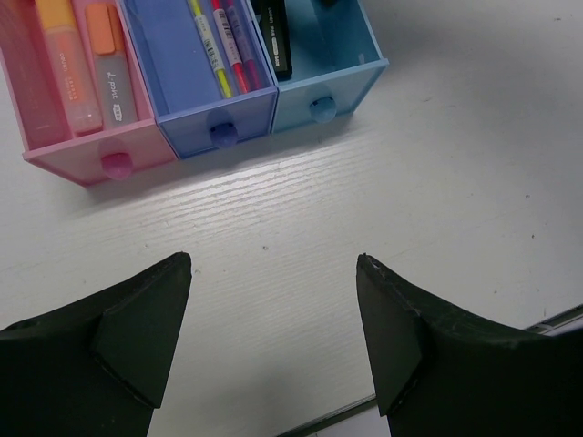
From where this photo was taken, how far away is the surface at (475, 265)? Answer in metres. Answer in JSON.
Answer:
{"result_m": 0.293}
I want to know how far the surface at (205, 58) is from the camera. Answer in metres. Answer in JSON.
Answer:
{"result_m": 0.289}
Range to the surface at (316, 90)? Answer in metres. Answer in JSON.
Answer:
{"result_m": 0.233}
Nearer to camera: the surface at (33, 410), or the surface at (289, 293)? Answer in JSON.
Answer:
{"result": "surface at (33, 410)"}
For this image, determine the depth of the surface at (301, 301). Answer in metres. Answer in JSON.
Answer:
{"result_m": 0.275}
